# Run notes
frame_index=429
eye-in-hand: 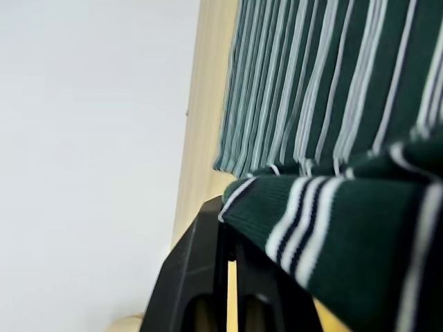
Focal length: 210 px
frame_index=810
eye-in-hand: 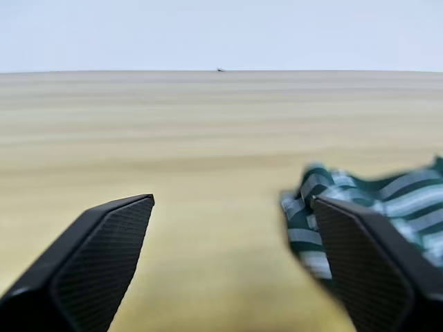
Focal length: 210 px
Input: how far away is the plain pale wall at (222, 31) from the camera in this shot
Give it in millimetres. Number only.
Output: 522
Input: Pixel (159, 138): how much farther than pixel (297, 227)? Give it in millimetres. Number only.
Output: 118
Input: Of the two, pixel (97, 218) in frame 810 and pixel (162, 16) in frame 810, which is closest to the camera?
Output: pixel (97, 218) in frame 810
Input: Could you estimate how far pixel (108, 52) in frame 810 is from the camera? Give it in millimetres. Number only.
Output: 522
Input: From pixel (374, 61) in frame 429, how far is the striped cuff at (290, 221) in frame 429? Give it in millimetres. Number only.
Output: 118
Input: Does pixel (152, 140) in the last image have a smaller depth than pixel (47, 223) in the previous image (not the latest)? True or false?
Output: true
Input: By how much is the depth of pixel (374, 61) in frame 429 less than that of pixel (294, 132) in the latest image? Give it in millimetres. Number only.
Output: 201
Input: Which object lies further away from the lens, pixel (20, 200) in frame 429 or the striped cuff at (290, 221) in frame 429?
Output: pixel (20, 200) in frame 429
